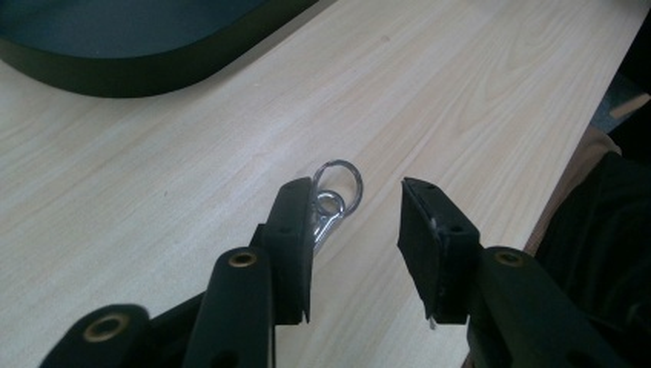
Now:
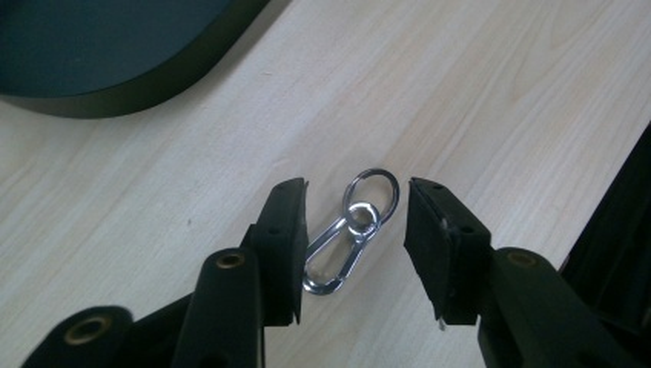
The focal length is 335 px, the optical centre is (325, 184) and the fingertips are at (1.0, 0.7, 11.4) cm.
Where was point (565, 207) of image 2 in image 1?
[509, 222]
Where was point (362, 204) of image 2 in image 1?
[330, 194]
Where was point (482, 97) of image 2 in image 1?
[434, 127]
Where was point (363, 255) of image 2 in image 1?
[327, 242]
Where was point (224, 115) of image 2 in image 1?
[216, 111]
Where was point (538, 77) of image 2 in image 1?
[477, 119]
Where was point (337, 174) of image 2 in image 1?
[308, 167]
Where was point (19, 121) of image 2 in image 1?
[28, 90]
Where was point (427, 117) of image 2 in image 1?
[388, 135]
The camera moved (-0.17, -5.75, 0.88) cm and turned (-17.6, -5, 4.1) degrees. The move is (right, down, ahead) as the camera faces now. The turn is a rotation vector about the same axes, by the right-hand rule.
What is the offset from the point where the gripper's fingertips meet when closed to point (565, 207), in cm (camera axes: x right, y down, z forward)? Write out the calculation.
Match in image 1: (509, 222)
Lens distortion: small
With the camera's turn undone = (509, 222) rotated by (17.6, 5, -4.1) degrees = (552, 102)
Disparity in y = 102 - 207 = -105 px
Pixels from centre = 102 - 184 = -82 px
Depth = (focal length * move down - pixels from centre * move ahead) / disparity = (335 * (-5.75) - (-82) * 0.88) / (-105) = (-1926.25 - (-72.16)) / (-105) = -1854.09 / (-105) = 17.7 cm
Right of the camera = (x - centre x) * depth / focal length = (565 - 325) * 17.7 / 335 = 12.7 cm
Down from the camera = (y - centre y) * depth / focal length = (207 - 184) * 17.7 / 335 = 1.2 cm
Offset = (right, down, depth) - fingertips = (12.7, 1.2, 17.7) - (1.0, 0.7, 11.4) = (11.7, 0.5, 6.3) cm
Would the fingertips close on that exact spot? no
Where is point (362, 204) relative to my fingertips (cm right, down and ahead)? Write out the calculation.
Match in image 1: (330, 194)
Lens distortion: small
With the camera's turn undone = (330, 194) rotated by (17.6, 5, -4.1) degrees = (357, 87)
Disparity in y = 87 - 204 = -117 px
Pixels from centre = 87 - 184 = -97 px
Depth = (focal length * move down - pixels from centre * move ahead) / disparity = (335 * (-5.75) - (-97) * 0.88) / (-117) = (-1926.25 - (-85.36)) / (-117) = -1840.89 / (-117) = 15.7 cm
Right of the camera = (x - centre x) * depth / focal length = (362 - 325) * 15.7 / 335 = 1.7 cm
Down from the camera = (y - centre y) * depth / focal length = (204 - 184) * 15.7 / 335 = 0.9 cm
Offset = (right, down, depth) - fingertips = (1.7, 0.9, 15.7) - (1.0, 0.7, 11.4) = (0.7, 0.2, 4.3) cm
Would the fingertips close on that exact spot? no
